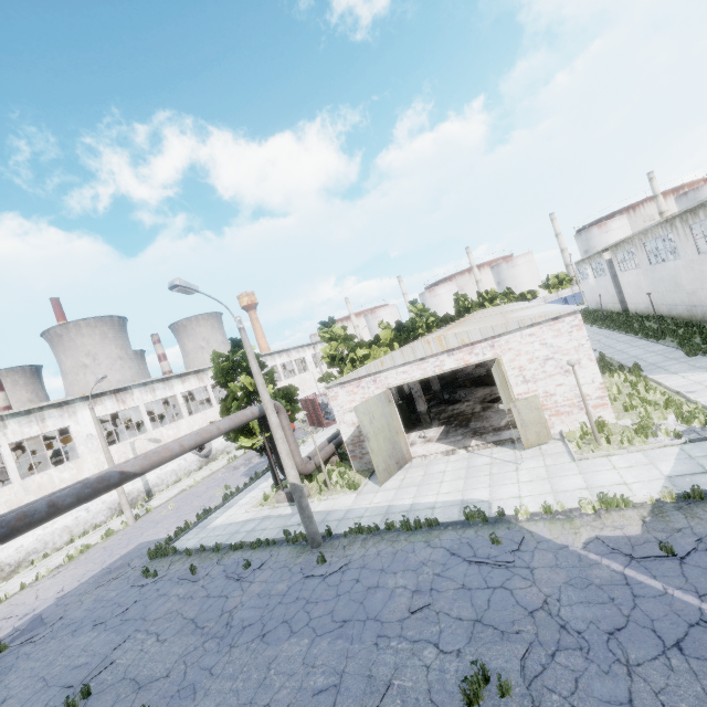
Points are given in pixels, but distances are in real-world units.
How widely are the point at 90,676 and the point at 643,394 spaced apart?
2335 cm

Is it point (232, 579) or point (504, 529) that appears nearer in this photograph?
point (504, 529)

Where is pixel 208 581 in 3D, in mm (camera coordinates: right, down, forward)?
(-5455, 8566, 13273)

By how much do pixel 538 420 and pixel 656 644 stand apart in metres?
9.41

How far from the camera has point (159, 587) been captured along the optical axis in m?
14.1

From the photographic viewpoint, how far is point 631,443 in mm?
12641

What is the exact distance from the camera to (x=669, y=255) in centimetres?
3744

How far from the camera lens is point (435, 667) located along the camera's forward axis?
275 inches

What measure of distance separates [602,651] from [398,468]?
447 inches

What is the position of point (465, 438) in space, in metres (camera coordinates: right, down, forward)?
(5.93, 4.47, 18.69)

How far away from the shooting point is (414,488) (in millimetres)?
15055

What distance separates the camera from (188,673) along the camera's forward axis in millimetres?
9062

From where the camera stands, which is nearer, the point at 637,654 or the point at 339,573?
the point at 637,654

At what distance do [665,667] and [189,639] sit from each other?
448 inches

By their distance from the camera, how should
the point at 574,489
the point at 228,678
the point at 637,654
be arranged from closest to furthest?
1. the point at 637,654
2. the point at 228,678
3. the point at 574,489

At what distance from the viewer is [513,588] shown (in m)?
8.23

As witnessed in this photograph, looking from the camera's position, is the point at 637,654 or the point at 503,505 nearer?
the point at 637,654

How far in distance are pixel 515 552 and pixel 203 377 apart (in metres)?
36.8

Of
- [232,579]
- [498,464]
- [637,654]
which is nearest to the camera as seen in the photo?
[637,654]

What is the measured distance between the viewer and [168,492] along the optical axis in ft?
100

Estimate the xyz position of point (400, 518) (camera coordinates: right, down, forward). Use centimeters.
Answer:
(173, 609, 1304)

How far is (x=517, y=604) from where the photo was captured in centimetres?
776

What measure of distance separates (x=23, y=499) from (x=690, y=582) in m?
33.1
